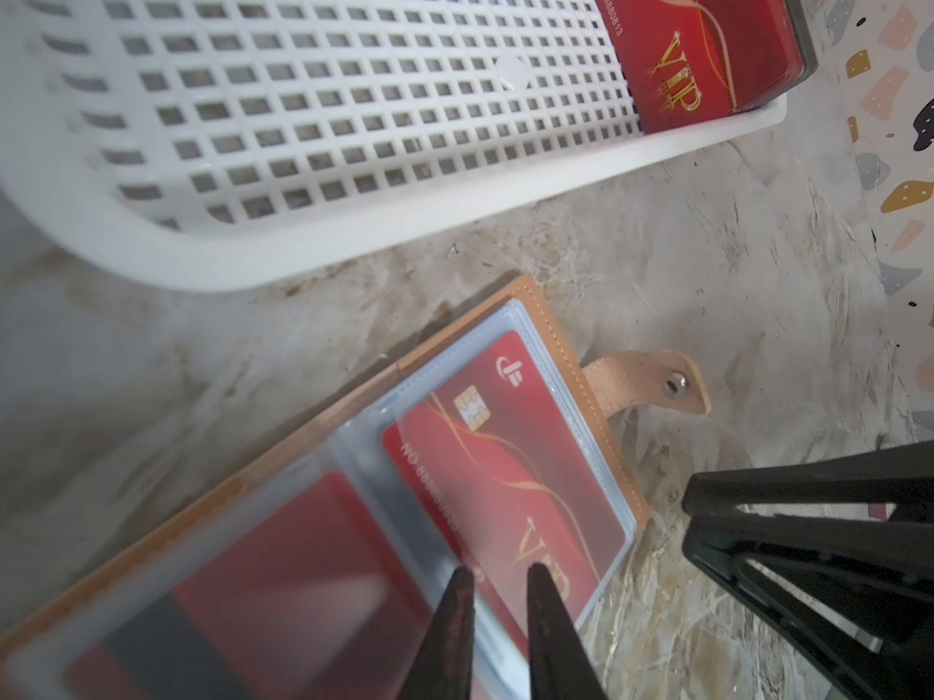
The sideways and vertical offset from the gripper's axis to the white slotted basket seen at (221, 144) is 6.6 cm left and 8.9 cm up.
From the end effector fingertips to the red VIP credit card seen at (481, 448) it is 3.4 cm.
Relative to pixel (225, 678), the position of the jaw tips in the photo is higher.
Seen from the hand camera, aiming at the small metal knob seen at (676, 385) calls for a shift up.
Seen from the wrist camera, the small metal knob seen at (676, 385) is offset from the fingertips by 5.6 cm right.
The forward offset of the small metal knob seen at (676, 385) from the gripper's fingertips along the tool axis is 4.7 cm.
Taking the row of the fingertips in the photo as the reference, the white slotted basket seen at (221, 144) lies above it.
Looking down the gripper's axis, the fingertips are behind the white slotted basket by 4.3 cm.
